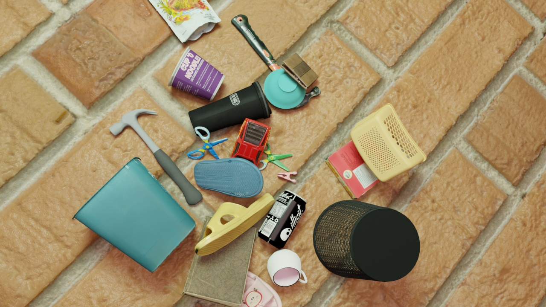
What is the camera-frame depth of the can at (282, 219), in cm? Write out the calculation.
Edges: (296, 194), (268, 242)
Physical size parallel to the image plane ≈ 15.2 cm
Apparent size = sqrt((296 - 268)^2 + (242 - 194)^2) = 56 px
Focal length ≈ 390 px
Distance = focal length * physical size / apparent size = 390 * 15.2 / 56 = 105.9 cm
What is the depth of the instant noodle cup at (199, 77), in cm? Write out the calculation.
Edges: (176, 64), (219, 87)
Physical size parallel to the image plane ≈ 13.4 cm
Apparent size = sqrt((219 - 176)^2 + (87 - 64)^2) = 49 px
Distance = focal length * physical size / apparent size = 390 * 13.4 / 49 = 106.7 cm
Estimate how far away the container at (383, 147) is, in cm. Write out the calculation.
Edges: (367, 115), (405, 171)
Physical size parallel to the image plane ≈ 18.4 cm
Apparent size = sqrt((405 - 367)^2 + (171 - 115)^2) = 68 px
Distance = focal length * physical size / apparent size = 390 * 18.4 / 68 = 105.5 cm
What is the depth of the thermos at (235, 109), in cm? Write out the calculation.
Edges: (192, 127), (264, 95)
Physical size parallel to the image plane ≈ 21.6 cm
Apparent size = sqrt((264 - 192)^2 + (127 - 95)^2) = 79 px
Distance = focal length * physical size / apparent size = 390 * 21.6 / 79 = 106.6 cm
